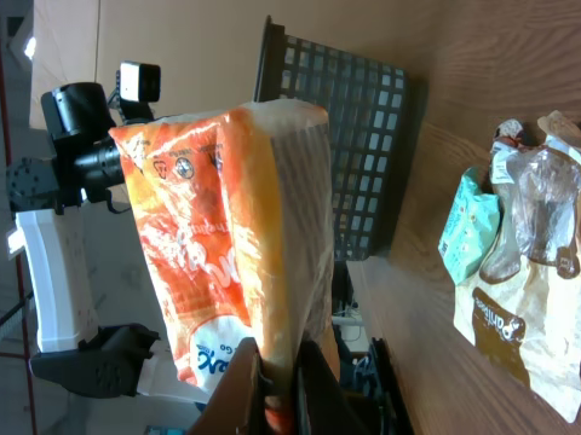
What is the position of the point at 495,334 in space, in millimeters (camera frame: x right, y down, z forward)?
(174, 99, 331)

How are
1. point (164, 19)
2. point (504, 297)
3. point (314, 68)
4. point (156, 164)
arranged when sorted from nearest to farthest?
point (156, 164)
point (504, 297)
point (314, 68)
point (164, 19)

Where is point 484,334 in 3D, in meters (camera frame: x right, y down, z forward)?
(0.175, 0.105, 0.351)

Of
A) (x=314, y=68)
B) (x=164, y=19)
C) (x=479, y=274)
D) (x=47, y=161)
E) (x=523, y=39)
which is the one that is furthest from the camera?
(x=164, y=19)

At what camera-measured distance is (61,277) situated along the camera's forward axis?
48.2cm

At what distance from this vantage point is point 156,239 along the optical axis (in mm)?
102

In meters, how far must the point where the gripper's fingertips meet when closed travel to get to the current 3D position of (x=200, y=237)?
0.037

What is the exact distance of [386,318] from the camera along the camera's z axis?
677mm

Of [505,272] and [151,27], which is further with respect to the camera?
[151,27]

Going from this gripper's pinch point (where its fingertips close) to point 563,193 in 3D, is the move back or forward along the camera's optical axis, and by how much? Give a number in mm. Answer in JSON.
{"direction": "forward", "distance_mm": 186}

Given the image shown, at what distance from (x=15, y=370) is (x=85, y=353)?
384.5cm

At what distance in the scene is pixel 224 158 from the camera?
0.082 meters

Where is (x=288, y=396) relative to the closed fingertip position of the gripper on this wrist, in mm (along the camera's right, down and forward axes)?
(0, 4, -11)

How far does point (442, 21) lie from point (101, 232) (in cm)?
325.5

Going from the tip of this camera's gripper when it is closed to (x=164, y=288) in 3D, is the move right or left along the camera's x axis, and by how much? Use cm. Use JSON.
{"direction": "left", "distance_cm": 3.4}

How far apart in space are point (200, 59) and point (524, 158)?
82.0 cm

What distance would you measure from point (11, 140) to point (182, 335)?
11.101 feet

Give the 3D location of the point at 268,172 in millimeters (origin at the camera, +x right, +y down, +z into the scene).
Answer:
(-5, -9, 80)

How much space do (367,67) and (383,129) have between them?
0.336 ft

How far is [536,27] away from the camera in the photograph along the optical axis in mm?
381

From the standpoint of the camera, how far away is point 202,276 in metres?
0.100

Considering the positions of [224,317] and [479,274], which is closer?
[224,317]

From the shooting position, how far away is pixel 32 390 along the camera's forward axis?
3.499 m

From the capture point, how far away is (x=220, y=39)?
932 mm

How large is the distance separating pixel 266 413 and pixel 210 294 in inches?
1.28

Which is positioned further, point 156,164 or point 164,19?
point 164,19

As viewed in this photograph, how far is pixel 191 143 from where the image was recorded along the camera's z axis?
3.48 inches
